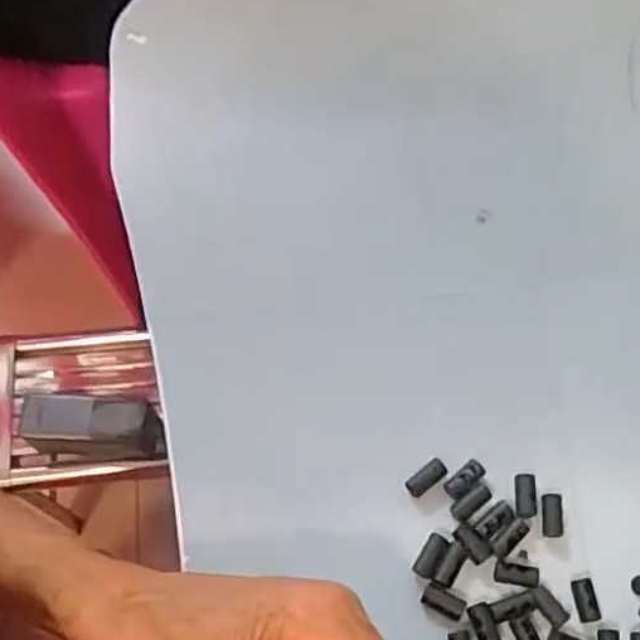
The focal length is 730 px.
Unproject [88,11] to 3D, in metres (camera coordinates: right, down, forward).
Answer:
(-0.195, -0.259, 0.754)

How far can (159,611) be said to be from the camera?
0.754 ft

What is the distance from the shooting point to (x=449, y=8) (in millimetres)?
411

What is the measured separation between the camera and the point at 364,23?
41.3 centimetres

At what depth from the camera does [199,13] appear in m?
0.441

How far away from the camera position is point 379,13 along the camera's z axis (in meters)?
0.412

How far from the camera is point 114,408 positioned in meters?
0.825

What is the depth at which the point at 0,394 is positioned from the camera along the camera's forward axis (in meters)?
0.939

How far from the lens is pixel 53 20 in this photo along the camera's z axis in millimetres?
771

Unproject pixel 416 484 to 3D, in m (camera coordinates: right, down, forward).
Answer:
(0.042, 0.071, 0.297)

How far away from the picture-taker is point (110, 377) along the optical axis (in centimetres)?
92.5
